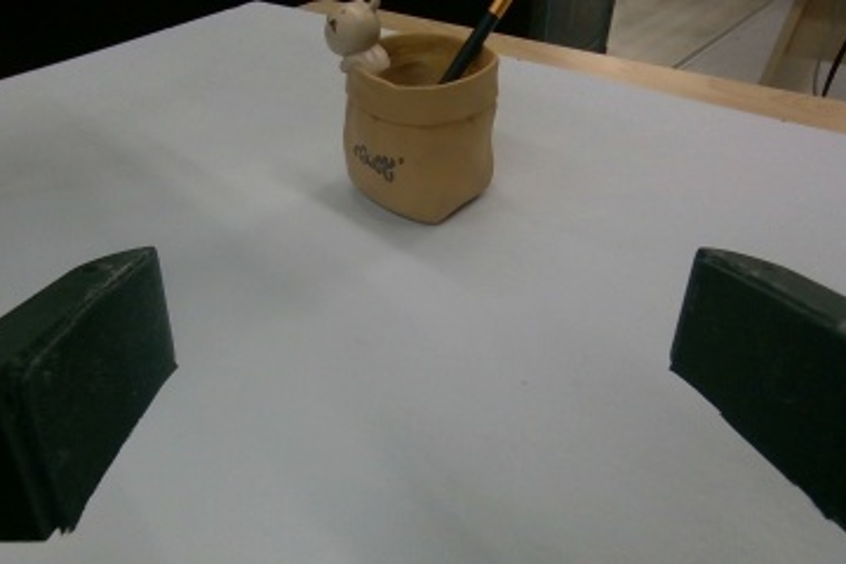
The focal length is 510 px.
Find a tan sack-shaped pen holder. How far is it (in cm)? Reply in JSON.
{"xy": [417, 132], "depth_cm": 24.0}
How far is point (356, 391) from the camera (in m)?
0.201
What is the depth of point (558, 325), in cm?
21.7
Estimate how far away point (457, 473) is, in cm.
17.3
